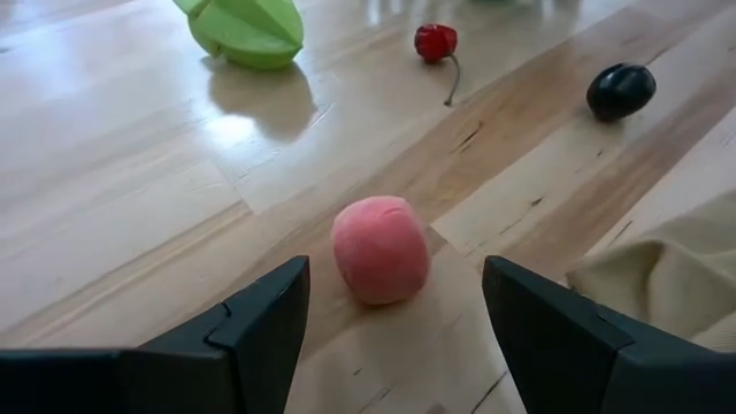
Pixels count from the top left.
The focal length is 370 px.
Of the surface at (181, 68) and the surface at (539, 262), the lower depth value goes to the surface at (539, 262).
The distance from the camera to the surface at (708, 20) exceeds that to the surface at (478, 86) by 4.0 cm.
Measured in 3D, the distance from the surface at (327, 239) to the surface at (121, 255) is 7.4 cm.
